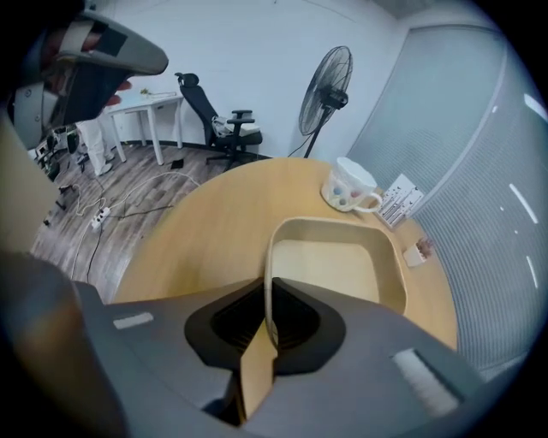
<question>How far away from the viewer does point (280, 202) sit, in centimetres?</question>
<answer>23.7</answer>
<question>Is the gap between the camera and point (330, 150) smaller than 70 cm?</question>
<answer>no</answer>
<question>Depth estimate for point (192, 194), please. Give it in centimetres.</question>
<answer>19.3</answer>
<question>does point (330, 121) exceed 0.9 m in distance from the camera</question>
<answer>yes</answer>
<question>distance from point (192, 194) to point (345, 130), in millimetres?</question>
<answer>1737</answer>
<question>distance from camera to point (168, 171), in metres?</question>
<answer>1.162</answer>
